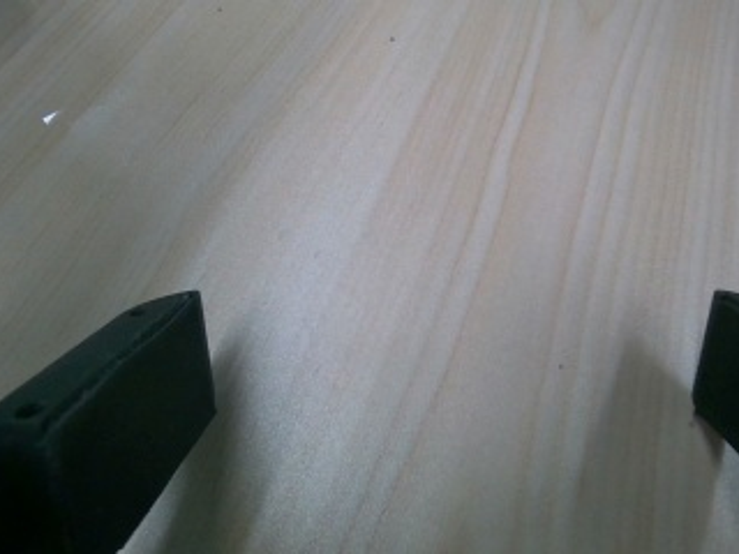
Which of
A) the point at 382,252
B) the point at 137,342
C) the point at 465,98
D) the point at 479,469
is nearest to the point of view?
the point at 137,342

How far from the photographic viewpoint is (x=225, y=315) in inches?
4.29

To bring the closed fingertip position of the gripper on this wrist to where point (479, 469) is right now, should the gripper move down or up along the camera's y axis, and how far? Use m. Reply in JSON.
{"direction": "down", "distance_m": 0.029}

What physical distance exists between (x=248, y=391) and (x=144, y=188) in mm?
59

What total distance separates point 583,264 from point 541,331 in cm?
2.0

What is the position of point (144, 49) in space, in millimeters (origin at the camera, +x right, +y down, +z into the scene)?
(-64, -65, 147)

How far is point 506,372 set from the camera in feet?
0.329

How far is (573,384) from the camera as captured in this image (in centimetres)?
9.9

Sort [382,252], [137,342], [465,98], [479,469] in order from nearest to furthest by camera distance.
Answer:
[137,342], [479,469], [382,252], [465,98]

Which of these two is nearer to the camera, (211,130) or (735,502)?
(735,502)

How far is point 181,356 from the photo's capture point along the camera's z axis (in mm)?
77

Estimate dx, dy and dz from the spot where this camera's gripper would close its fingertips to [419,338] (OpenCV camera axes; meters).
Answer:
(-0.007, 0.005, -0.008)

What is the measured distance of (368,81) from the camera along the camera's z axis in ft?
0.454

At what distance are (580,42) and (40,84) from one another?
153 millimetres

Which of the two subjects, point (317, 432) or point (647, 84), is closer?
point (317, 432)

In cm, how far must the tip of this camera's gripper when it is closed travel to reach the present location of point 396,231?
2.1

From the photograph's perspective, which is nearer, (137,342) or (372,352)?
(137,342)

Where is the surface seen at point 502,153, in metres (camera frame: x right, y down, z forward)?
(0.034, -0.031, 0.125)

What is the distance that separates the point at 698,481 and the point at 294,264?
0.301 ft

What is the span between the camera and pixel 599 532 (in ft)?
0.284

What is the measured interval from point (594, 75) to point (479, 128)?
3.9 cm

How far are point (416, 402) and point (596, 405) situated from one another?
36 millimetres

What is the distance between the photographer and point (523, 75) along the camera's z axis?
13.7 cm

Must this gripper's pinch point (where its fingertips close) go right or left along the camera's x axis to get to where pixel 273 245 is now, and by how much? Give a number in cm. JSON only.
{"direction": "left", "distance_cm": 3.9}

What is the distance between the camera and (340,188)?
123 mm

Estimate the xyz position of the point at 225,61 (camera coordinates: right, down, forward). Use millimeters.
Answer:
(-40, -61, 144)

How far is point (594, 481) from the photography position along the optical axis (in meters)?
0.090
